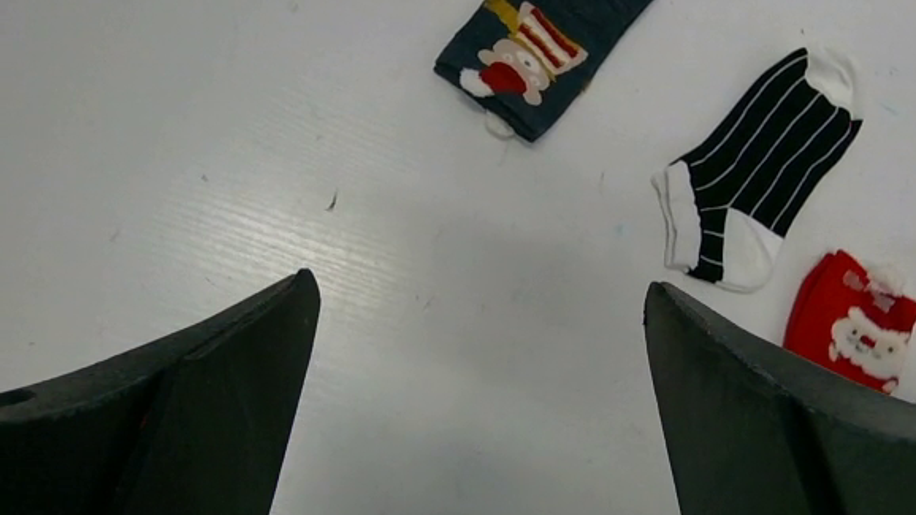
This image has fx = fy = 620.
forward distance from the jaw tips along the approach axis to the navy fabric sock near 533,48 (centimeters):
25.1
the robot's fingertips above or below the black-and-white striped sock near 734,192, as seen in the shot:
below
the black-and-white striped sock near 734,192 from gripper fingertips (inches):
11.9
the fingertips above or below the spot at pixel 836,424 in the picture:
above
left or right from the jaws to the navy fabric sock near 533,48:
right
